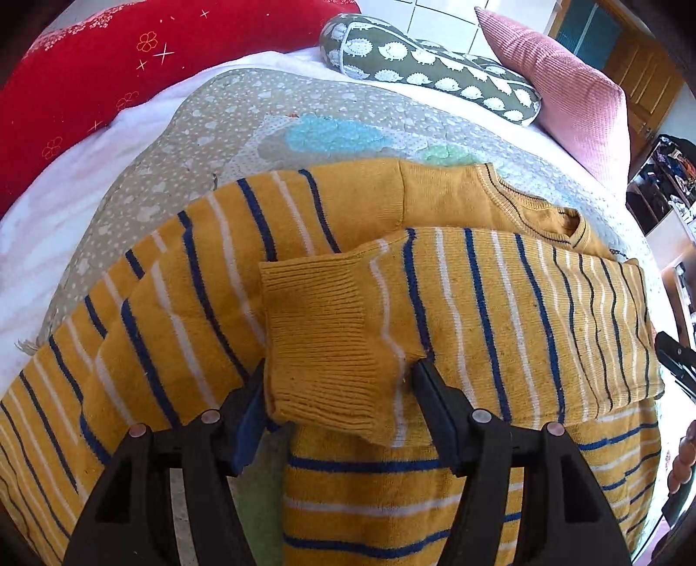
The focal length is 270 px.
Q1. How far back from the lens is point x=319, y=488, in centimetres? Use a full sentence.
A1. The range from the camera to point x=319, y=488 is 9.1 cm.

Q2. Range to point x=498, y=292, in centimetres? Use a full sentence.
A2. The distance between the lens and point x=498, y=292 is 13.0 cm.

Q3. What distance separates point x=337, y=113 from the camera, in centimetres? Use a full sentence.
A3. Along the camera's viewing axis, point x=337, y=113 is 22.0 cm out.

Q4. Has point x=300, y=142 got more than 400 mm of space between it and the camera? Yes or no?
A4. no

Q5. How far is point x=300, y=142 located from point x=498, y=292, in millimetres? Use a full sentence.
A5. The distance separating point x=300, y=142 and point x=498, y=292 is roughly 188 mm.

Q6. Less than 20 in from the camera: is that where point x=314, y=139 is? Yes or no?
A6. yes

